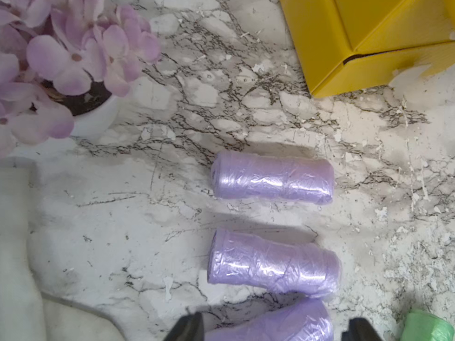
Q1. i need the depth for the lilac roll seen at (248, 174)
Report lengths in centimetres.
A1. About 24.0 cm.

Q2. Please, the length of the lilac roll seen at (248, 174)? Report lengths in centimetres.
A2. About 10.0 cm.

